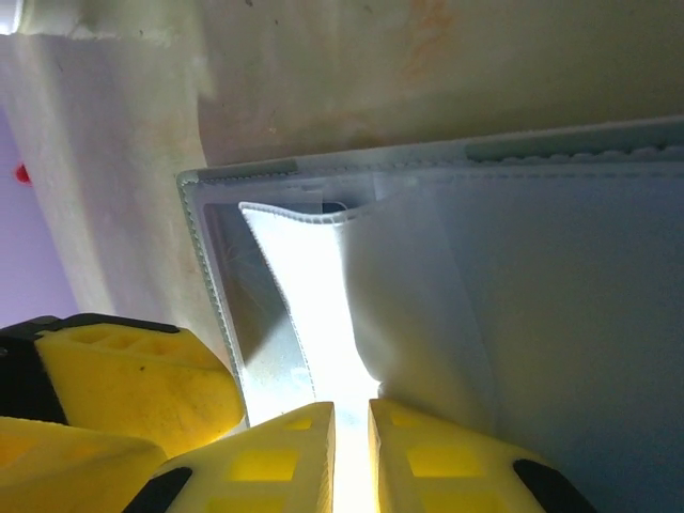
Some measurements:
measured distance the surface at (234, 299) to the surface at (285, 42) (cm) = 7
closer: the surface at (234, 299) or the surface at (291, 217) = surface at (291, 217)
farther of the surface at (313, 155) and the surface at (121, 180) = surface at (121, 180)
distant one of the surface at (301, 375), the surface at (285, 42) = surface at (301, 375)
